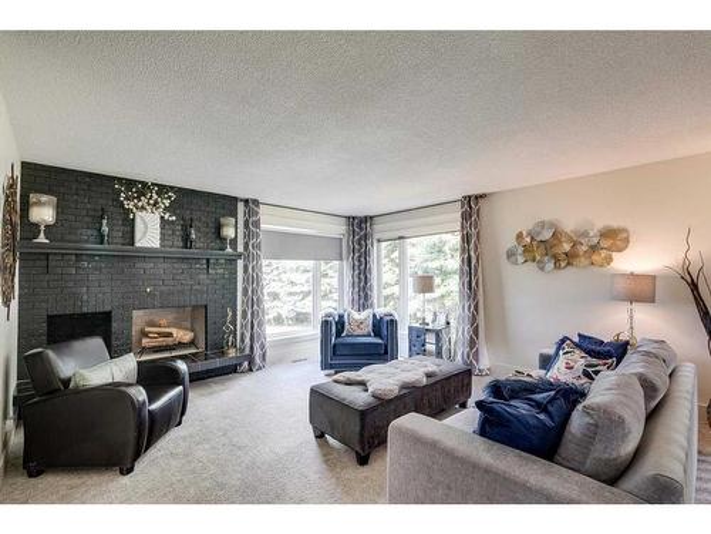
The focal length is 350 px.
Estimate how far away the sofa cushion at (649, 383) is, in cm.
170.4
